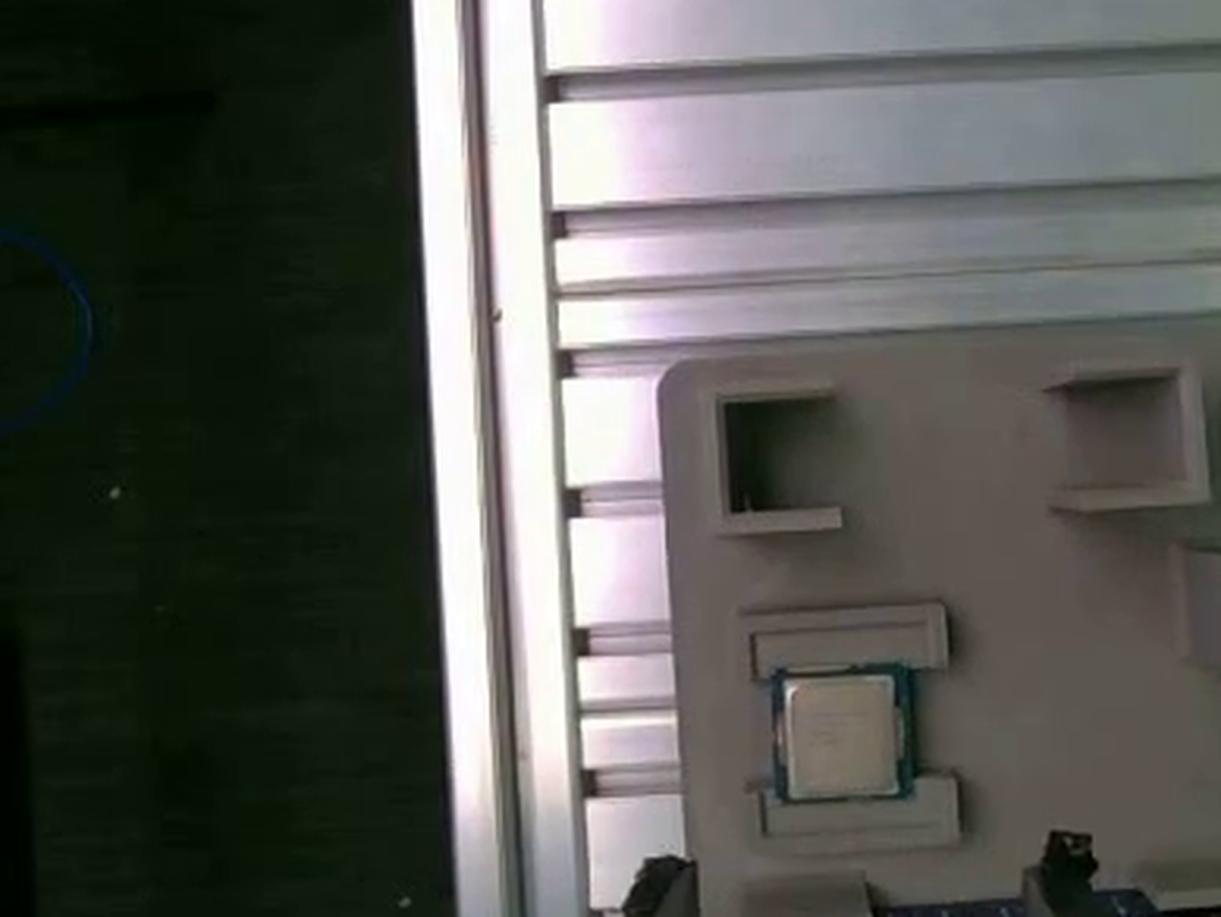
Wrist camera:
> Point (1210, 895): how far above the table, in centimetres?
Its height is 2.1 cm.
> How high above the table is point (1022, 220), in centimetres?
It's 0.0 cm up.
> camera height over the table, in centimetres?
The camera is at 35.6 cm.
